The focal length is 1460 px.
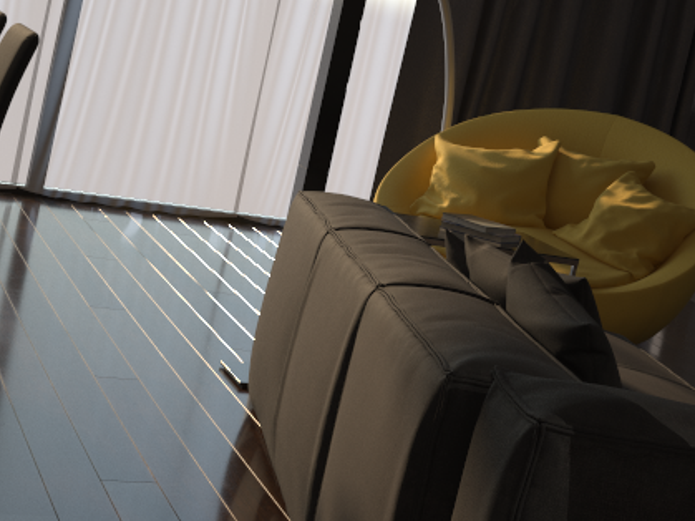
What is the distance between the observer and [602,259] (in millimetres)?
5923

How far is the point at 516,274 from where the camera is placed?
3.01m

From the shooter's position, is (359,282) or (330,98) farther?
(330,98)

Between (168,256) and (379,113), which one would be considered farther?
(379,113)

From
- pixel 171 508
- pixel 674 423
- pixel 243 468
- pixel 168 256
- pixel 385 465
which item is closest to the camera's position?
pixel 674 423

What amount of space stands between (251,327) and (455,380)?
10.5 feet

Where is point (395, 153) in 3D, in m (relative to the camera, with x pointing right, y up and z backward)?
(0.25, 0.56, -7.75)

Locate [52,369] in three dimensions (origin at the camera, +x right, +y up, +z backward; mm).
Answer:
(-827, -304, -4532)

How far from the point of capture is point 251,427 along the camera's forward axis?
4292 mm

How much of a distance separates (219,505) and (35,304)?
74.1 inches

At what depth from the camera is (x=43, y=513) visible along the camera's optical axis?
3.39 m

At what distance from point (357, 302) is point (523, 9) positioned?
5025 millimetres

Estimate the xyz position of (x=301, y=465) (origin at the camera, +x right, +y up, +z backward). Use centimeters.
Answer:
(-9, -44, -330)

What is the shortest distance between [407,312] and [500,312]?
0.26m

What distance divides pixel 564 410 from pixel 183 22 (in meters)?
5.66

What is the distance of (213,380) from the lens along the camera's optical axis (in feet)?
15.5

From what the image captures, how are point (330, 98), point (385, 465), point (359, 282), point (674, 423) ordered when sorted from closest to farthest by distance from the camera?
point (674, 423)
point (385, 465)
point (359, 282)
point (330, 98)

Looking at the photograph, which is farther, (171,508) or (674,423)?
(171,508)

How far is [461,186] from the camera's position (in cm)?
631

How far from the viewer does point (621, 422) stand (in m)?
2.17

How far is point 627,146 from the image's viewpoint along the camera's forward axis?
6556mm

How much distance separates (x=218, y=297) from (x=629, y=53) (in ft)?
11.2

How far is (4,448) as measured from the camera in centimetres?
377
